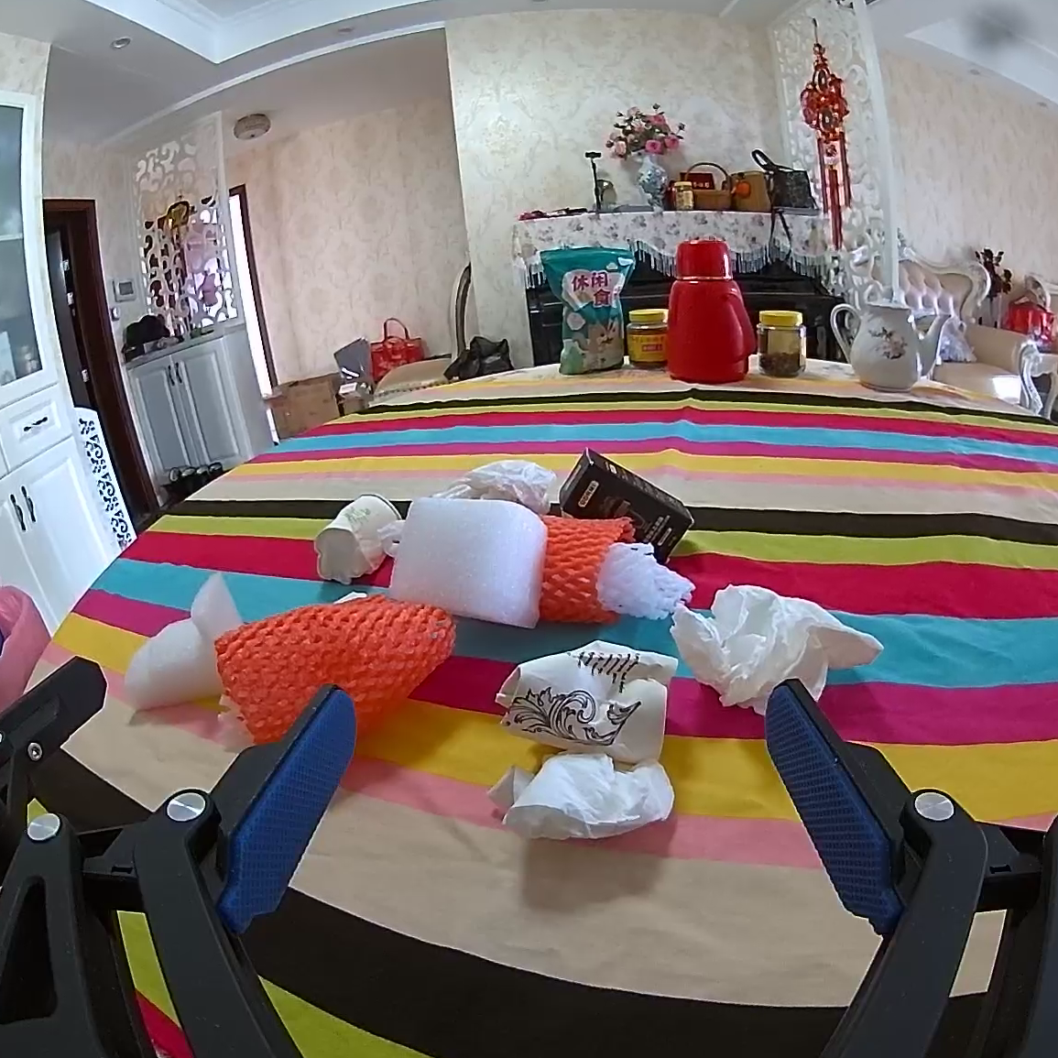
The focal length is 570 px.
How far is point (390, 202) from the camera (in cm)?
351.0
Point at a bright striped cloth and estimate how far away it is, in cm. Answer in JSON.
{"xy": [983, 520], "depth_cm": 39.3}
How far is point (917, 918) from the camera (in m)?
0.049
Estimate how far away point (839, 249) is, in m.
2.263
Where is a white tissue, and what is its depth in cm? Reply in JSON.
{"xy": [576, 793], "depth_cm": 19.2}
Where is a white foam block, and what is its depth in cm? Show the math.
Pixel: (469, 558)
Edges: (401, 542), (541, 570)
Span in the image = √((541 - 401)² + (570 - 542)²) = 143 px
True span ≈ 7.7 cm
Depth = focal length · true span / span in the image = 570 · 7.7 / 143 = 30.7 cm
